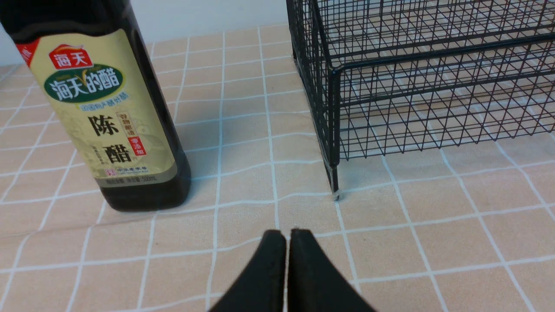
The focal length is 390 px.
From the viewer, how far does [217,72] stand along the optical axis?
1.700 feet

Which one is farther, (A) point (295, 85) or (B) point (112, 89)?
(A) point (295, 85)

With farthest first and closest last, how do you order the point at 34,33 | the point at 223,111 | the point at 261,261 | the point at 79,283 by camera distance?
the point at 223,111 > the point at 79,283 > the point at 34,33 > the point at 261,261

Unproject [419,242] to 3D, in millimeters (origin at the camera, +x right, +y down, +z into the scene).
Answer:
(105, 60, 292)

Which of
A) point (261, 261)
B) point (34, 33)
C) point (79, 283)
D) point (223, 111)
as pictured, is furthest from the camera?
point (223, 111)

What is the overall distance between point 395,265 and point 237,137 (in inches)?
8.22

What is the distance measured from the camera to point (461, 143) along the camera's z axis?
35.7 cm

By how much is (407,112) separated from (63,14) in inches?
11.84

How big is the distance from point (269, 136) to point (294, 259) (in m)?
0.31

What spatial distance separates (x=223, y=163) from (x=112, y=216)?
0.360 ft

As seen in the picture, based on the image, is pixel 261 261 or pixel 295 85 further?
pixel 295 85

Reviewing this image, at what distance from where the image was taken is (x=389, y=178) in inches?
13.43

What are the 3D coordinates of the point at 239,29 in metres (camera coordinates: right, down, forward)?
(-0.060, -0.199, 0.594)

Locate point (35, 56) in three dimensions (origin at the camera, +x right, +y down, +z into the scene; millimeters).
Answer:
(-141, -60, 228)

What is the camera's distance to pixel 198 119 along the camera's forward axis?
0.45 meters

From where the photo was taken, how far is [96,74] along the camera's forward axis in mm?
242

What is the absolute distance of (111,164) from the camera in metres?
0.29

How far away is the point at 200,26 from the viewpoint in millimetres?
583

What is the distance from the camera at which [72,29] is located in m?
0.22

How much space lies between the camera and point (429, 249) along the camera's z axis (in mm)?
287

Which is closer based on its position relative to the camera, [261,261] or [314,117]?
[261,261]

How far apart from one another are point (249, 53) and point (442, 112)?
274 millimetres

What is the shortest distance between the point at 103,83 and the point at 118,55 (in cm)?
2.2
